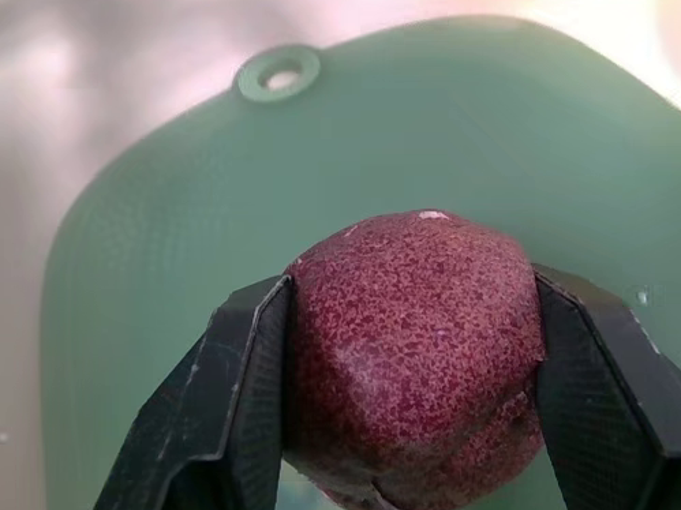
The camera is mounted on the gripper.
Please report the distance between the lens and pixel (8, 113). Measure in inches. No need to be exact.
10 inches
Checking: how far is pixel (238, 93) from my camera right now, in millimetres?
209 millimetres
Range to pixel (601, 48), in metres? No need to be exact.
0.18 metres
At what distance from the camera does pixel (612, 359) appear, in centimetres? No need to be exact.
7 centimetres
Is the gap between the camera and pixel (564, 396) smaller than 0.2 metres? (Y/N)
Y
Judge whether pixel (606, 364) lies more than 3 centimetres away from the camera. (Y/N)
Y
